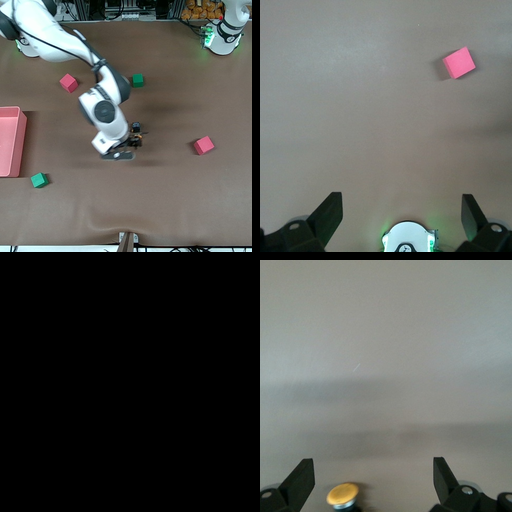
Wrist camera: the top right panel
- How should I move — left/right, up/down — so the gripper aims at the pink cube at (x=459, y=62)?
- right: 122 millimeters, then up: 197 millimeters
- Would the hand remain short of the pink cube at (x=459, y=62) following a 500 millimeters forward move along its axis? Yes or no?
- no
